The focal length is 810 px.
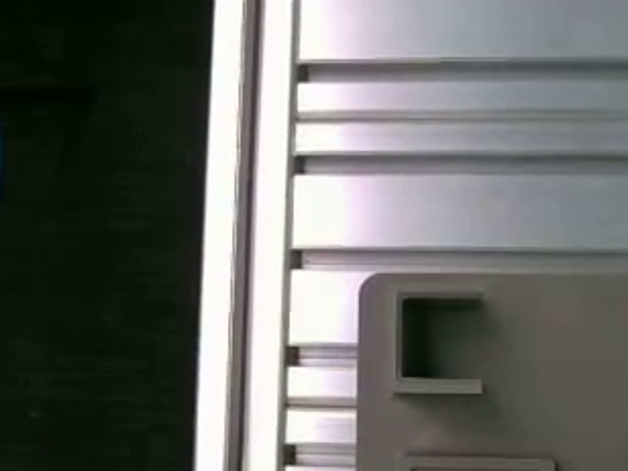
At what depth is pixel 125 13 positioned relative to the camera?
50.92 inches

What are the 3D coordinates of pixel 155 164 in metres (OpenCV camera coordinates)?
(-0.234, -0.104, 1.239)

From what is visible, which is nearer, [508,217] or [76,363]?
[508,217]

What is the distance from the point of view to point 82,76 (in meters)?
1.28

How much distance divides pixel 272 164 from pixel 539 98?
114 mm

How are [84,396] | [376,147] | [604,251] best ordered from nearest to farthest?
1. [604,251]
2. [376,147]
3. [84,396]

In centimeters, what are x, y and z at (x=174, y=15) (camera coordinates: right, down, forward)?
(-21.0, -33.3, 128.0)

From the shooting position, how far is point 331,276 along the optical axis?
33.1 cm

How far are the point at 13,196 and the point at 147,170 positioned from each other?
0.700ft

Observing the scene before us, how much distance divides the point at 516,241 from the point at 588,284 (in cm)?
3.3

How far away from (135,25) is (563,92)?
1.06 metres

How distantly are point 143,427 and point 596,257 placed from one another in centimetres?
96.1

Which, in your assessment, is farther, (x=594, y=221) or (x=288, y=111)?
(x=288, y=111)

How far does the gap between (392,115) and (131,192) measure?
94.6 centimetres

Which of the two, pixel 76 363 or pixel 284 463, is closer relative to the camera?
pixel 284 463

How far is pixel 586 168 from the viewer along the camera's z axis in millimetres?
324

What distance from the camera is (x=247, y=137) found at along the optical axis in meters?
0.35

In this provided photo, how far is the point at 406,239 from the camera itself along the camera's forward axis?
329 millimetres

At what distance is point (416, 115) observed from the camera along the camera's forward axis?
13.36 inches

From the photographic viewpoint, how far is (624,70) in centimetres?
32.8

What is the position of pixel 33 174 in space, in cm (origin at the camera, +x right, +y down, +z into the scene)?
(-42.3, -9.0, 126.8)

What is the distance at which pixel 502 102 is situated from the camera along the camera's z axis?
1.095ft

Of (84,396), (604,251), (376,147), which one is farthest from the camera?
(84,396)
